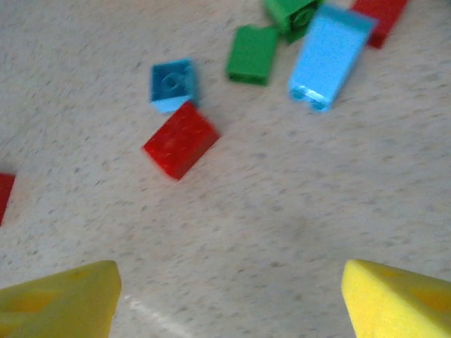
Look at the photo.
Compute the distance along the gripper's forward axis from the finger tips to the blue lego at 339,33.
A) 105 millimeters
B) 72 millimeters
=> A) 105 millimeters
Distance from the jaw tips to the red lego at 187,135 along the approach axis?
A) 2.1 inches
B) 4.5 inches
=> B) 4.5 inches
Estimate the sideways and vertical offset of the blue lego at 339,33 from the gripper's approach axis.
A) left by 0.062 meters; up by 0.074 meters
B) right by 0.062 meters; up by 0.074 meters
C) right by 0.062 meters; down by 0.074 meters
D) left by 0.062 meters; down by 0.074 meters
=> B) right by 0.062 meters; up by 0.074 meters
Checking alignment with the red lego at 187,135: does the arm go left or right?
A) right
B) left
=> B) left
